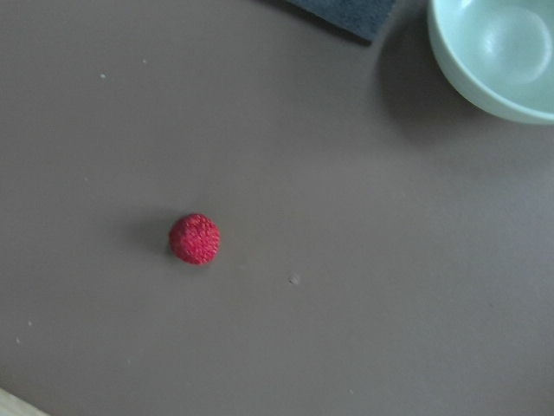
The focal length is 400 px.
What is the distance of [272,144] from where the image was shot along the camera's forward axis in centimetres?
26.8

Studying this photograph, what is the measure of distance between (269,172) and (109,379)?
0.562ft

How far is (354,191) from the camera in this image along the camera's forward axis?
26.2 centimetres

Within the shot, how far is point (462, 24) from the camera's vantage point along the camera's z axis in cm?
26.2

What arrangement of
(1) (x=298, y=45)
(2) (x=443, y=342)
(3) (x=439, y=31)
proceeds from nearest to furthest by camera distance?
(3) (x=439, y=31) → (2) (x=443, y=342) → (1) (x=298, y=45)

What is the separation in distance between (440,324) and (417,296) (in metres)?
0.02

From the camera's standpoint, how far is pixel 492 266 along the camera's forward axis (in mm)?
253

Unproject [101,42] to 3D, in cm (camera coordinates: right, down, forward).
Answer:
(-12.4, -11.6, 28.2)

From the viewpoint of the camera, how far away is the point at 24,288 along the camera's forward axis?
27.0cm

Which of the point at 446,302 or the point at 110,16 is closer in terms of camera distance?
the point at 446,302

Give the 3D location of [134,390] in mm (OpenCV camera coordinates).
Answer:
(-93, 120, 260)

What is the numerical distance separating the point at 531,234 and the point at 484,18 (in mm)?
143

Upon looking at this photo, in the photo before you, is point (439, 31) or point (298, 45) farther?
point (298, 45)

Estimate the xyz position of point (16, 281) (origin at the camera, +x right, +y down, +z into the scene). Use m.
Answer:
(-0.178, 0.051, 0.271)

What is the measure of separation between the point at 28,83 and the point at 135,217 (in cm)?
12.5

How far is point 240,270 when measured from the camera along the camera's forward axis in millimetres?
263

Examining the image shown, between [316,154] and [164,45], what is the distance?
13.1 cm

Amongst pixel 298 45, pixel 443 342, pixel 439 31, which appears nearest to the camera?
pixel 439 31

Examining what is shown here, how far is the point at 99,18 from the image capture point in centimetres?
28.4

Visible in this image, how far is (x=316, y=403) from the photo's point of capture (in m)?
0.25

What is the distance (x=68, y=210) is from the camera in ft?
0.90

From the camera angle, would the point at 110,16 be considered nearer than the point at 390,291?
No

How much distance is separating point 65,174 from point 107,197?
34 mm
